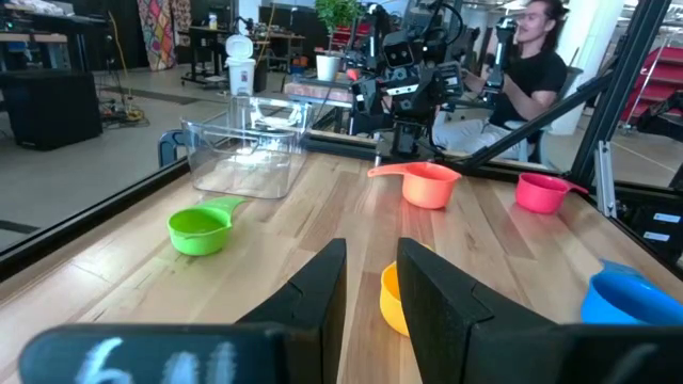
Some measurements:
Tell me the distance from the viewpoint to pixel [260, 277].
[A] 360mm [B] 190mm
[A] 360mm
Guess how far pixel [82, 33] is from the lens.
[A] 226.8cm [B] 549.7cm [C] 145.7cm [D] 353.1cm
[D] 353.1cm
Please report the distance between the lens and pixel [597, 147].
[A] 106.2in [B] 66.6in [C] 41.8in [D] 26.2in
[D] 26.2in
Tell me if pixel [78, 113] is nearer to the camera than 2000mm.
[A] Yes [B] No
[B] No
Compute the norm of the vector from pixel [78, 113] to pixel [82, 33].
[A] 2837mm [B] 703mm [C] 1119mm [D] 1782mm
[C] 1119mm
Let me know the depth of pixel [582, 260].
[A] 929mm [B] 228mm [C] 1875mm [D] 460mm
[D] 460mm
